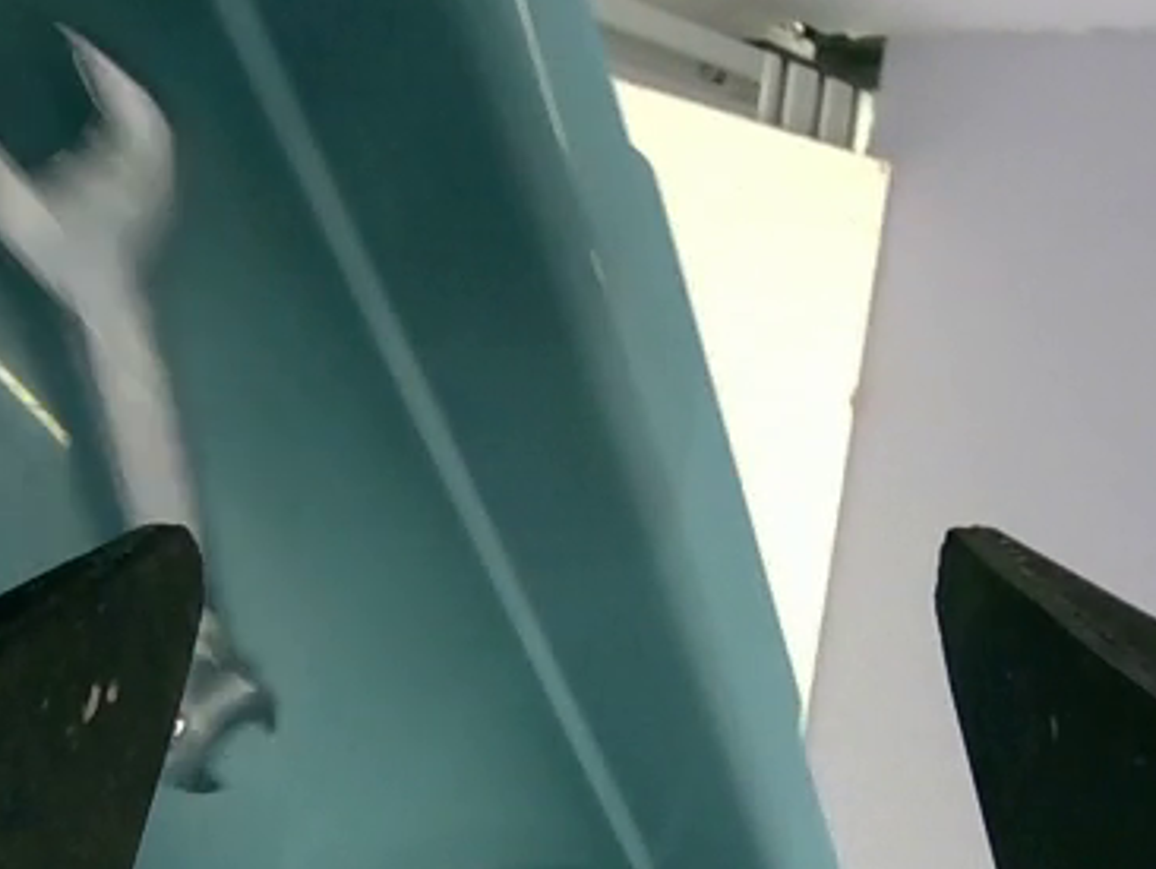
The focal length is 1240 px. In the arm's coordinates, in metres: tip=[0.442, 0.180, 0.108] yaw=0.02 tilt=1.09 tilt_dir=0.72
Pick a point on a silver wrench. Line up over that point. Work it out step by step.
Silver wrench: at (121, 320)
Spot straight below the gripper: (92, 430)
Gap right in the picture: about 0.003 m
Gap up in the picture: about 0.019 m
Picture right, in the arm's axes = (cos(yaw), sin(yaw)) = (cos(0.02), sin(0.02)) = (1.000, 0.020)
Picture up, in the arm's axes = (-sin(yaw), cos(yaw)) = (-0.020, 1.000)
Move = gap right * picture right + gap up * picture up = 0.003 * (1.000, 0.020) + 0.019 * (-0.020, 1.000) = (0.003, 0.019) m
Target = tip + move = (0.442, 0.180) + (0.003, 0.019) = (0.445, 0.199) m
Length of the move = sqrt(0.003^2 + 0.019^2) = 0.019 m
Lined up to begin with (within 0.02 m)? 0.019 < 0.02, so yes
